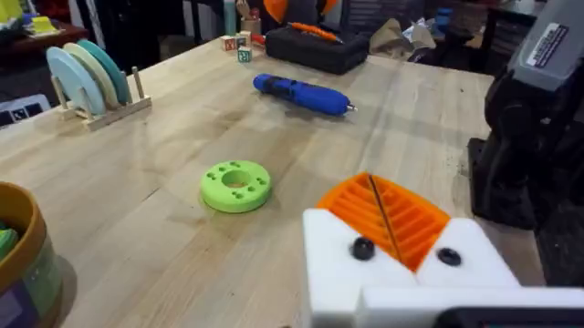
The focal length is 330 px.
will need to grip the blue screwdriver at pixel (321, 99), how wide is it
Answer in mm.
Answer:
42 mm
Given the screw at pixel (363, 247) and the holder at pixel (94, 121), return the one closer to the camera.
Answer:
the screw
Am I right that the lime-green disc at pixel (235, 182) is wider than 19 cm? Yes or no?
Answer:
no
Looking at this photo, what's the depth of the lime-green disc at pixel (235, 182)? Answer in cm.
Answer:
43.6 cm
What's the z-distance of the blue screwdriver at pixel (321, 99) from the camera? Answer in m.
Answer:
0.600 m
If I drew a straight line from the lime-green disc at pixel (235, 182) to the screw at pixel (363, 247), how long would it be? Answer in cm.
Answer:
34.3 cm
